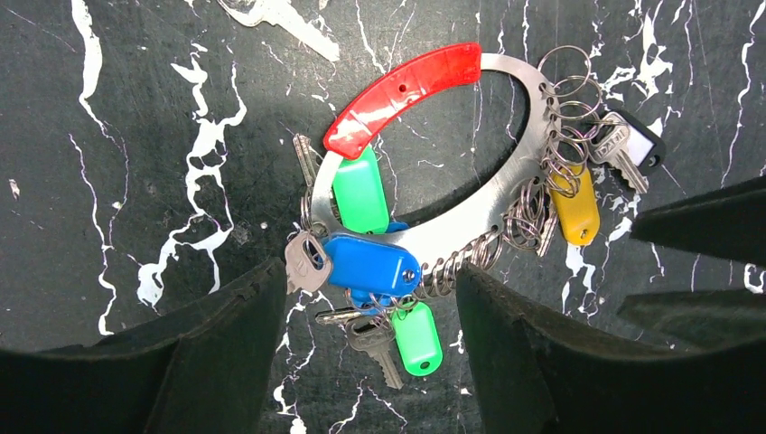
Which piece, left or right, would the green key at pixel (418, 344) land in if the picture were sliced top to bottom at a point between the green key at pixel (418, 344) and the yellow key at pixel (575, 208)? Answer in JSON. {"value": "left"}
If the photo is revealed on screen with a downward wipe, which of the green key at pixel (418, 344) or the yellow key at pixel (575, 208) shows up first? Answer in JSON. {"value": "the yellow key"}
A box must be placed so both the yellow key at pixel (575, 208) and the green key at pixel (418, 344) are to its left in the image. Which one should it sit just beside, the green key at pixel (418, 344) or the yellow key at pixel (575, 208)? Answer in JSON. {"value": "the yellow key"}
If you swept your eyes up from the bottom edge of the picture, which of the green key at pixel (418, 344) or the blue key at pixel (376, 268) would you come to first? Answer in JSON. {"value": "the green key"}
